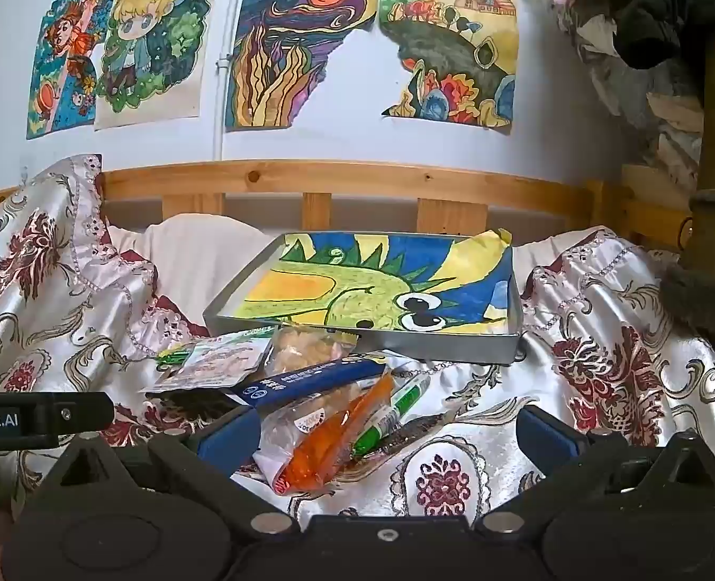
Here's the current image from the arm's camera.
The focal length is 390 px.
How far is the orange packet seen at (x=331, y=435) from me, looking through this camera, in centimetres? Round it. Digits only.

25

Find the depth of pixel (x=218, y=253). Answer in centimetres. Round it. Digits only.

56

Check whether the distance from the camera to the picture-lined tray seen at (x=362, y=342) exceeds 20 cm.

yes

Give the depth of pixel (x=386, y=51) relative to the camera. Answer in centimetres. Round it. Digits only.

60

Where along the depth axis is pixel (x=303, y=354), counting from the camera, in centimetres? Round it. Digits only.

33

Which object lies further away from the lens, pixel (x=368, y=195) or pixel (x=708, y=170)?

pixel (x=368, y=195)

